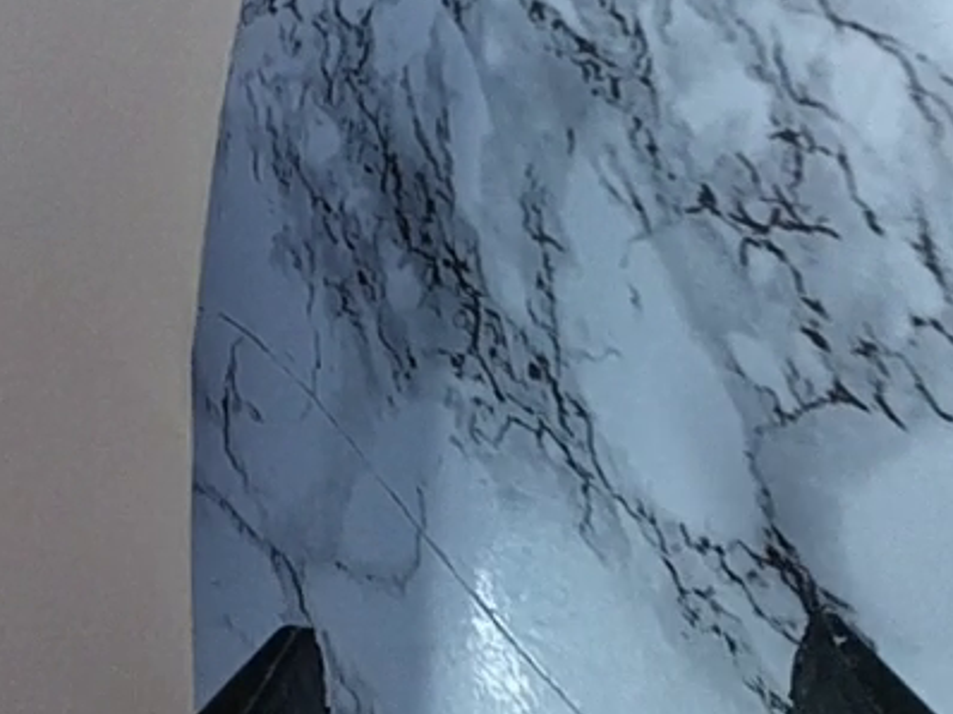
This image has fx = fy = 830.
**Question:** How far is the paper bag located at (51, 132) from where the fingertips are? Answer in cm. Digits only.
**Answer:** 11.1

